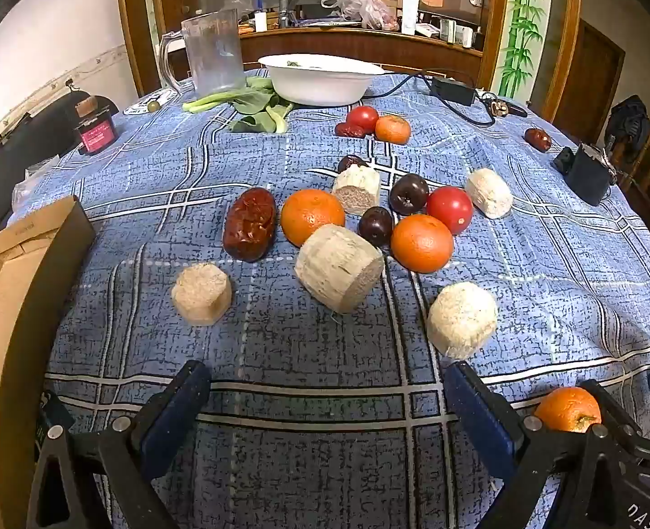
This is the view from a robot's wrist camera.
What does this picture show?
It shows a robot gripper in front of a cloth-covered table with fruit and vegetable pieces spread across it.
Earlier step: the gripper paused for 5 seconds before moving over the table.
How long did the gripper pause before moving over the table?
It paused for 5 seconds.
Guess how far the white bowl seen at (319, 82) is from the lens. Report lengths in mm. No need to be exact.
Along the camera's viewing axis, the white bowl seen at (319, 82) is 248 mm out.
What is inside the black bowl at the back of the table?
The bowl is white, not black.
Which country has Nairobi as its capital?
Nairobi is the capital of Kenya.
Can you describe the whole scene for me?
A table covered with a patterned cloth holds a scattering of small fruits and pale cut chunks of what looks like a root vegetable. Leafy greens, a bowl and a jug sit toward the back, and the edge of an open carton is at the left. Two dark gripper fingers reach in from the bottom.
